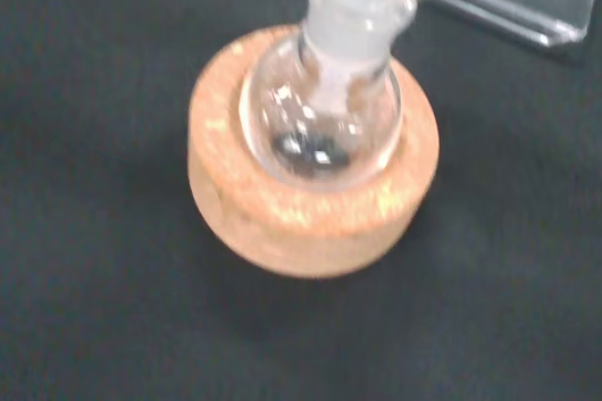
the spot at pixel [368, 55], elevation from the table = 2.7 inches
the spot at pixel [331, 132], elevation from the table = 1.6 inches
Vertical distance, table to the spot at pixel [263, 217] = 1.1 inches
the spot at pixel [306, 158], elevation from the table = 1.4 inches
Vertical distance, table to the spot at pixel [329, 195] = 1.2 inches
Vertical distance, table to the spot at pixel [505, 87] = 0.0 inches
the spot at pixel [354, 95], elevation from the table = 2.0 inches
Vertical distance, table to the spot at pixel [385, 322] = 0.0 inches
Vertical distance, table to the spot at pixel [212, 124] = 1.2 inches
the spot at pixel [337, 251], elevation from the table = 0.7 inches
